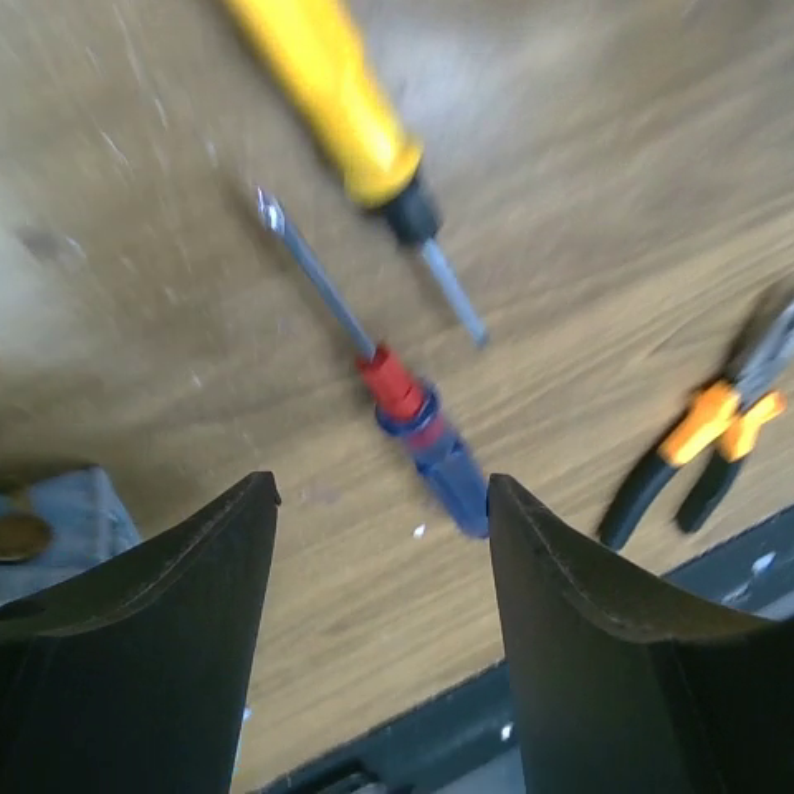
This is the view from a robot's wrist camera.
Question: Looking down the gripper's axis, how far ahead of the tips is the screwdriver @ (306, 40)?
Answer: 48 mm

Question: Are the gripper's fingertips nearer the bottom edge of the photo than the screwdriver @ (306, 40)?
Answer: yes

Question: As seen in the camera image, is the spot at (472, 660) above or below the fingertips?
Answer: below

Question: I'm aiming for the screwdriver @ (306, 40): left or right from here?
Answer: left

